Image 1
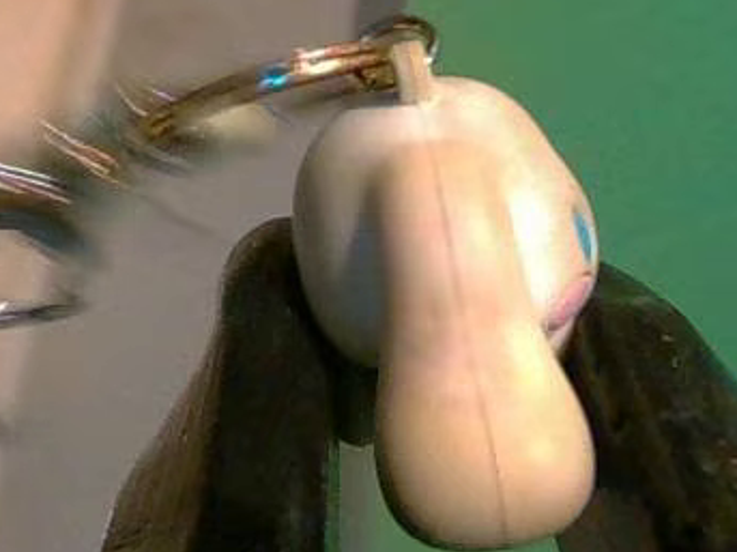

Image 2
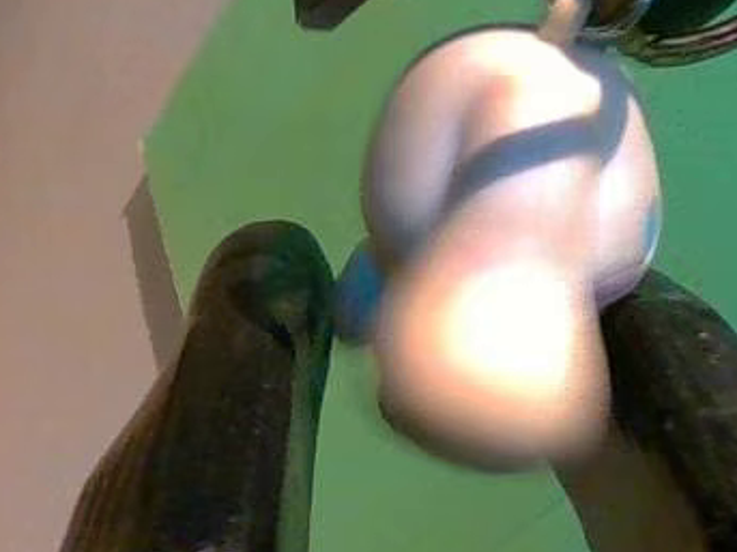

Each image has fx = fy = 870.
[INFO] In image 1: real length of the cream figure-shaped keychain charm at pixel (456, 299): 4 cm
